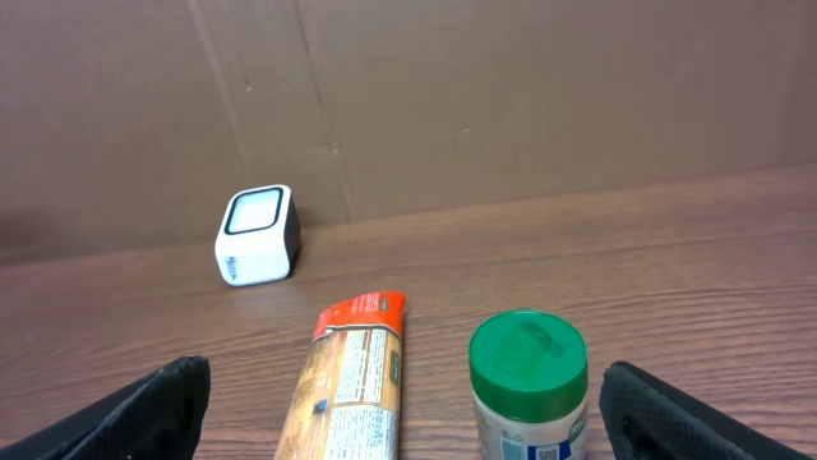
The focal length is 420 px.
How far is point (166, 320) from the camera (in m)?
0.493
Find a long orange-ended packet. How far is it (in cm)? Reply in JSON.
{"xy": [345, 408], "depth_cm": 28.1}
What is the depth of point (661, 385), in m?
0.077
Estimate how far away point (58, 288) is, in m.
0.637
